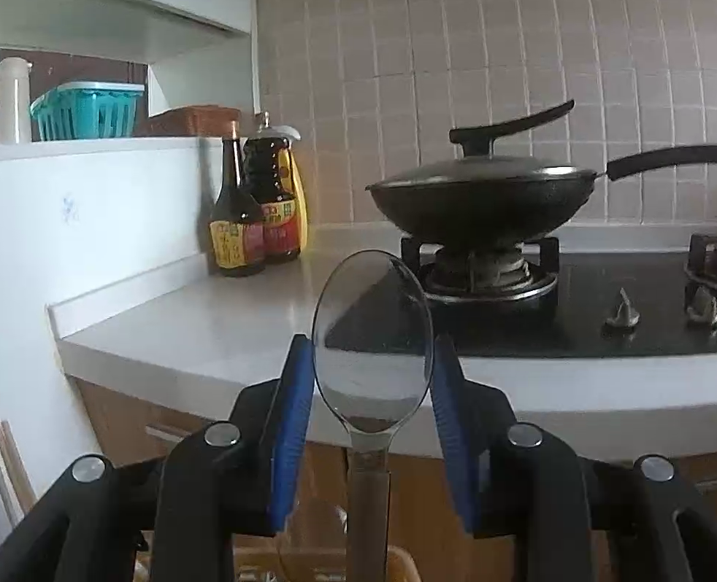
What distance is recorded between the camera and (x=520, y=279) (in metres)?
0.566

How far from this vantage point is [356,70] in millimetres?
843

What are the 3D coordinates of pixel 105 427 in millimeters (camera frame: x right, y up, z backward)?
(-345, -195, -529)

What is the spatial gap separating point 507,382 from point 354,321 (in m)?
0.263

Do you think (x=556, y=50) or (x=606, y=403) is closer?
(x=606, y=403)

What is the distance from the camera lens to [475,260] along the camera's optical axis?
0.575 metres

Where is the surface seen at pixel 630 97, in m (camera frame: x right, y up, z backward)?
(0.515, 0.354, -0.680)

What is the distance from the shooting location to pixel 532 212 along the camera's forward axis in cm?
47.6

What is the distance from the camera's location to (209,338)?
1.617 feet

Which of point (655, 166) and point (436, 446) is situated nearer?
point (436, 446)

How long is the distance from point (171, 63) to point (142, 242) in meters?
0.593

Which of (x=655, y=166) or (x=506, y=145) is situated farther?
(x=506, y=145)

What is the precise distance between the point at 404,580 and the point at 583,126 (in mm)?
821

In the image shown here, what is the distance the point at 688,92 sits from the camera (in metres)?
0.632

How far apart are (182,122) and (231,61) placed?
0.239 metres

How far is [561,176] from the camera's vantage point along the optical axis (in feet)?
1.468

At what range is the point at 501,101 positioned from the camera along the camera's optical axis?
77.0 centimetres

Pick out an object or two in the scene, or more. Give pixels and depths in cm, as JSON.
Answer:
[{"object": "lidded wok", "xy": [478, 196], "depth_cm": 46.6}, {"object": "metal spoon", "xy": [372, 344], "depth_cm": 12.5}, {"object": "black stove", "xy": [631, 308], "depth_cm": 39.1}, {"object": "teal basket", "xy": [83, 111], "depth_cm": 59.6}, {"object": "white counter", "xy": [201, 316], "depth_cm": 56.5}]
